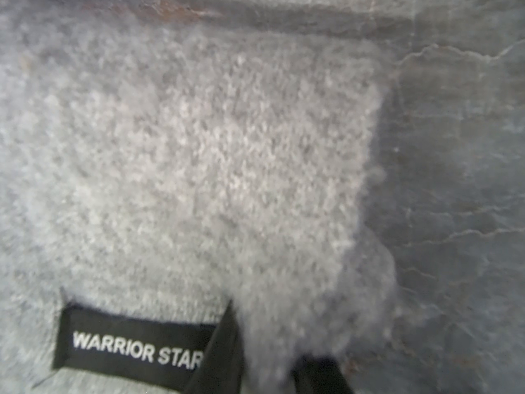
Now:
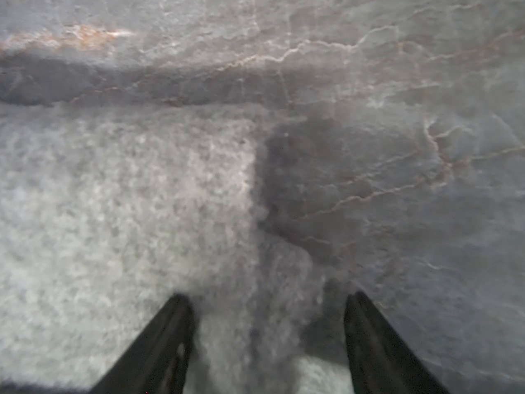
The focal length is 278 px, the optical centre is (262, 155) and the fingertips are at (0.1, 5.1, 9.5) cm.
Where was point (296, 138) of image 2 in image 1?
[408, 155]
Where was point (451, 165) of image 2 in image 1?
out of view
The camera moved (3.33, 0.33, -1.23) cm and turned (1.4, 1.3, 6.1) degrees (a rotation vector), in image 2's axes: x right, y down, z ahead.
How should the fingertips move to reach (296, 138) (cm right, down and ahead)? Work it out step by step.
Same point in image 1: (408, 155)
Lens distortion: small
Corrected for the turn = (408, 155) rotated by (-1.4, -1.3, -6.1) degrees = (400, 147)
Disparity in x = 400 − 296 = 104 px
Pixels from centre = 400 − 262 = 138 px
Depth = (focal length × move right − pixels from centre × move ahead) / disparity = (278 × 3.33 − 138 × (-1.23)) / 104 = (925.74 − (-169.74)) / 104 = 1095.48 / 104 = 10.5 cm
Right of the camera = (x − centre x) × depth / focal length = (296 − 262) × 10.5 / 278 = 1.3 cm
Down from the camera = (y − centre y) × depth / focal length = (138 − 155) × 10.5 / 278 = -0.6 cm
Offset = (right, down, depth) − fingertips = (1.3, -0.6, 10.5) − (0.1, 5.1, 9.5) = (1.2, -5.7, 1.0) cm
Between the fingers? no
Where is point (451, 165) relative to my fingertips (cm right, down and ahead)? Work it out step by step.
Same point in image 1: out of view, so can't triangulate
Depth ≈ 9.4 cm
Right of the camera = (x − centre x) × depth / focal length = (451 − 262) × 9.4 / 278 = 6.4 cm
Down from the camera = (y − centre y) × depth / focal length = (165 − 155) × 9.4 / 278 = 0.3 cm
Offset = (right, down, depth) − fingertips = (6.4, 0.3, 9.4) − (0.1, 5.1, 9.5) = (6.3, -4.8, -0.1) cm
Between the fingers? no
